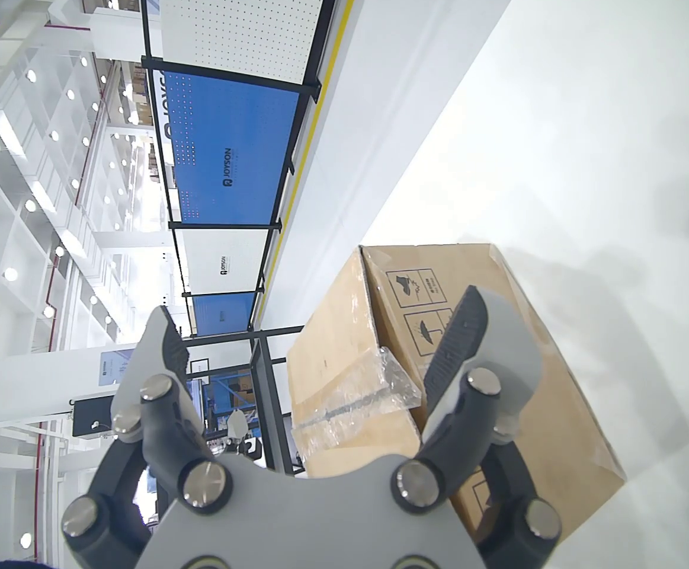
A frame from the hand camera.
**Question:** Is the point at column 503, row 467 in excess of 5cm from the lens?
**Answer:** yes

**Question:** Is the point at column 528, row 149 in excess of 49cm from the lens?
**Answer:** no

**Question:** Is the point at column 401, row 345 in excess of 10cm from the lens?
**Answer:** yes

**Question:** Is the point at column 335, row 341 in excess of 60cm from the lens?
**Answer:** no

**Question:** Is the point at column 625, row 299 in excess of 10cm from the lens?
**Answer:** yes

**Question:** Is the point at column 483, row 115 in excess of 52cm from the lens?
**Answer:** no

